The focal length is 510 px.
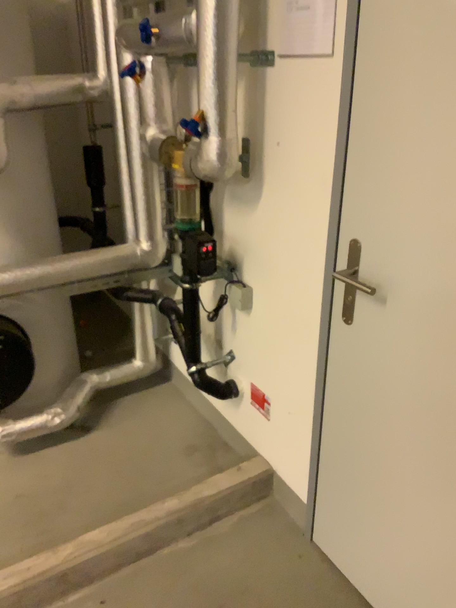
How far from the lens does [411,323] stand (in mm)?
1144

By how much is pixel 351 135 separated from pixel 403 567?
1110mm

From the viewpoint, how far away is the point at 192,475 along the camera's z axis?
6.64 feet

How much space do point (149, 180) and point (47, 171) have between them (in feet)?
1.53

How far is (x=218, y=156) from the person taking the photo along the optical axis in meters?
1.43

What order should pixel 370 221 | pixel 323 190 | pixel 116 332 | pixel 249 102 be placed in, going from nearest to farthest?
pixel 370 221 < pixel 323 190 < pixel 249 102 < pixel 116 332

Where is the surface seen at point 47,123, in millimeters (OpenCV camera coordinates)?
(-975, -944, 2775)

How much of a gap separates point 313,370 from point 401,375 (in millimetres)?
366

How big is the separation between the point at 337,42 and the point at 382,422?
922mm

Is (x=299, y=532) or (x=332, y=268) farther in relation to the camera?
(x=299, y=532)

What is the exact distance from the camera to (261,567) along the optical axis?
165 centimetres

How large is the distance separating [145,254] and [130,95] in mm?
614

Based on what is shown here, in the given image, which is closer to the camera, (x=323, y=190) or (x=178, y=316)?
(x=323, y=190)

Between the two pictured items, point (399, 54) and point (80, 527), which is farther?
point (80, 527)

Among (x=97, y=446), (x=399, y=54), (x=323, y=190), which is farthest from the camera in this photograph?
(x=97, y=446)

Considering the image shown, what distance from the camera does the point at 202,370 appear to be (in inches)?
82.5

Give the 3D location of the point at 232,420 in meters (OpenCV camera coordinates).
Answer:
(0.02, 0.51, 2.10)

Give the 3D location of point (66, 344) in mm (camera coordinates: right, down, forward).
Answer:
(-747, 219, 2379)

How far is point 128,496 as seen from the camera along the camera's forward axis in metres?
1.92

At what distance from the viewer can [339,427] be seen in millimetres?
1460

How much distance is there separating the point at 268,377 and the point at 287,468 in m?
0.32

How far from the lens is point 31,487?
6.40ft

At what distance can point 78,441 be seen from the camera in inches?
86.1
